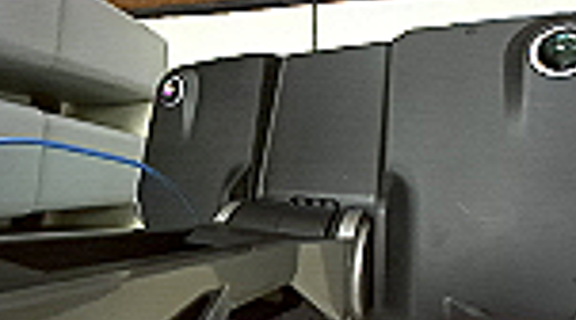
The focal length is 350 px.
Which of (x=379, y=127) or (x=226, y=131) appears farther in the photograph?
(x=226, y=131)

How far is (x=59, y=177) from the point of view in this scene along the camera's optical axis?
0.762 meters

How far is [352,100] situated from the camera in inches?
19.20

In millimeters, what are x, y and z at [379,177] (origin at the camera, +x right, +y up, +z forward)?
(114, -21, 432)

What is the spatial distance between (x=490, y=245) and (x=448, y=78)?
195mm

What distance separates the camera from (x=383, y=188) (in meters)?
0.408

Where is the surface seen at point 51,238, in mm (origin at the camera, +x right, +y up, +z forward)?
(-151, -50, 219)

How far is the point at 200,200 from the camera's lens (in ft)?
1.738

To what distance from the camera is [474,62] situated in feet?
1.311

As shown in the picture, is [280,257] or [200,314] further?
[280,257]

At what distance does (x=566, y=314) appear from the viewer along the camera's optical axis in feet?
1.100

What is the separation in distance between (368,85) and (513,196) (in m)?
0.223

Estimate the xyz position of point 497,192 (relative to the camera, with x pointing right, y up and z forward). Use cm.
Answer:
(22.7, -3.5, 37.5)

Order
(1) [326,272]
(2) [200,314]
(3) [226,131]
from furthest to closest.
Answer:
1. (3) [226,131]
2. (1) [326,272]
3. (2) [200,314]

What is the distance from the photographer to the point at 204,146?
547 millimetres

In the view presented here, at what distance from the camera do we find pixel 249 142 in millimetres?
510

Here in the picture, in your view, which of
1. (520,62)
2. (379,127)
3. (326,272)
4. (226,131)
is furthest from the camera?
(226,131)

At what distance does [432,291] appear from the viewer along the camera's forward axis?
0.375m

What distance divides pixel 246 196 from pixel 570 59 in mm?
407

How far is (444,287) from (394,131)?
0.598ft

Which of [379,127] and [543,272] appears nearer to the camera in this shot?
[543,272]

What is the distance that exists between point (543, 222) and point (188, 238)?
355 mm

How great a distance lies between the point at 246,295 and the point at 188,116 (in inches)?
16.21
